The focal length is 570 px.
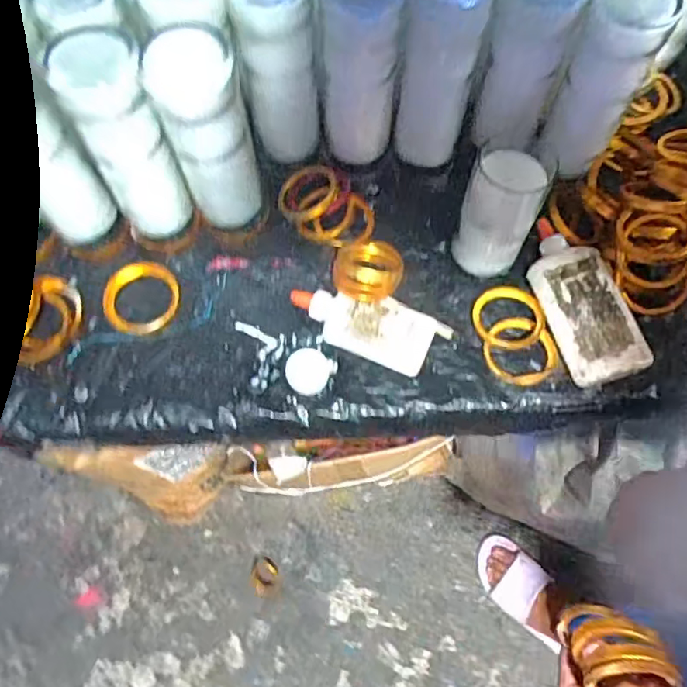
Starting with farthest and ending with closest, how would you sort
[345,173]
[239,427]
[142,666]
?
[142,666], [345,173], [239,427]

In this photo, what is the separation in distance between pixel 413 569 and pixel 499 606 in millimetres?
170

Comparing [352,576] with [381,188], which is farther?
[352,576]

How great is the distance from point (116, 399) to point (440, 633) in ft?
2.735

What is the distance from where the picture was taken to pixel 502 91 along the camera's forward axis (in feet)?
1.765

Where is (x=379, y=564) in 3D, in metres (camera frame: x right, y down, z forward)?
(0.071, 0.433, 1.117)

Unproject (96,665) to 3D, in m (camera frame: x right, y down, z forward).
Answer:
(-0.458, 0.597, 1.058)

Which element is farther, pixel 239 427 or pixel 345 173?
pixel 345 173

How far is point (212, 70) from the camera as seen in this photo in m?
0.424

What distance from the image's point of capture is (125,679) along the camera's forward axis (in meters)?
1.048

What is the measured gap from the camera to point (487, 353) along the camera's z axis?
54.3cm

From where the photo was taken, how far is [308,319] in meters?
0.553

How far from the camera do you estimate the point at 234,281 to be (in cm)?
57.2

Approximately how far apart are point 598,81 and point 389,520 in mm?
879

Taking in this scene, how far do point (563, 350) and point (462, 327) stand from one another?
0.095 m

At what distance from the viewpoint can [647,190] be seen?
592 mm

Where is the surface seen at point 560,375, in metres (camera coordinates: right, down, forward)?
(0.203, 0.030, 0.532)

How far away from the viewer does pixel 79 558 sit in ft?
3.687

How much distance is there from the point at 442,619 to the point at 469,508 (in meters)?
0.212

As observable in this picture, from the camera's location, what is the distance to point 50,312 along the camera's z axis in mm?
555

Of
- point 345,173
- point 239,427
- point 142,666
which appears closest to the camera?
point 239,427

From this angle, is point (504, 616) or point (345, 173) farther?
point (504, 616)
